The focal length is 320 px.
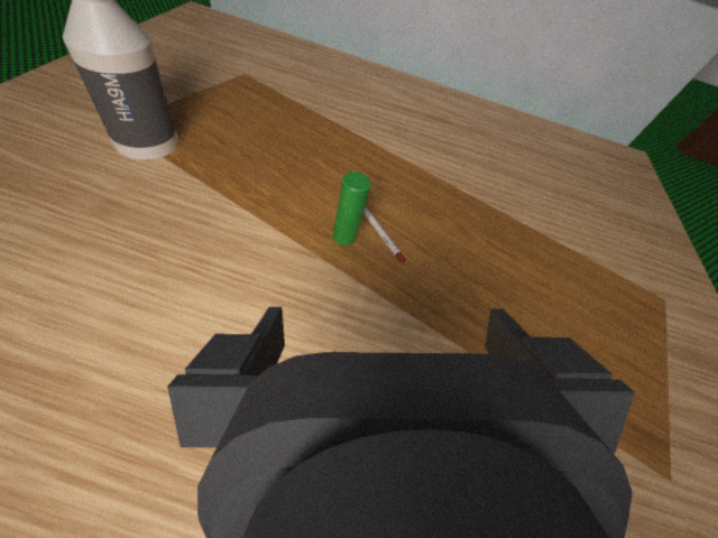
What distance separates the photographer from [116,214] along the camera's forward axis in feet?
1.038

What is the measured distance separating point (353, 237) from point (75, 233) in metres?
0.257

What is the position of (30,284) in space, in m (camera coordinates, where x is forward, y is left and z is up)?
(0.262, 0.265, -0.012)

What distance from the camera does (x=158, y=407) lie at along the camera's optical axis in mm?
229

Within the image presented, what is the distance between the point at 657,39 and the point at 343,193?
68.1cm

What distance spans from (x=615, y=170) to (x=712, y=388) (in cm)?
37.8

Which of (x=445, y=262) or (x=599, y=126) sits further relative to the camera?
(x=599, y=126)

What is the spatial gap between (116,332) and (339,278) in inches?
7.38

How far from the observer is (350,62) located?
2.007 feet

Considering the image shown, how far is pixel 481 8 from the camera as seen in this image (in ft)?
1.947

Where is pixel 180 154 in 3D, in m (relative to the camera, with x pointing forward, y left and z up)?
(0.381, 0.210, 0.135)

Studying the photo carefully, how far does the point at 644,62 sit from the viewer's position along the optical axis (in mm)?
590

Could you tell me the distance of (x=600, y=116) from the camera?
0.671m

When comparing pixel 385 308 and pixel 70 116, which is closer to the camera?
pixel 385 308

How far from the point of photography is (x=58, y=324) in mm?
249

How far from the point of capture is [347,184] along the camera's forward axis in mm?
286

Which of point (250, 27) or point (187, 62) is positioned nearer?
point (187, 62)
